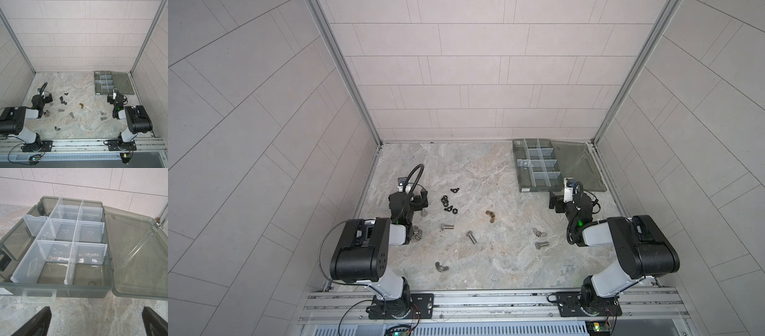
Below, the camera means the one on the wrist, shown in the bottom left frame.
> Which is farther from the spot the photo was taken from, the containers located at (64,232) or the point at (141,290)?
I'd go with the containers located at (64,232).
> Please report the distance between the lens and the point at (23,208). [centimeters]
40.0 centimeters, roughly.
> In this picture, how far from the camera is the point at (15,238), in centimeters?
22.2 centimeters.
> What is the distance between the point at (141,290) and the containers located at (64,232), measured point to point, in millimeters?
Around 214 millimeters.
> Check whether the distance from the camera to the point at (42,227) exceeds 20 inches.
Nope
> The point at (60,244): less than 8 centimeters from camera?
Nope
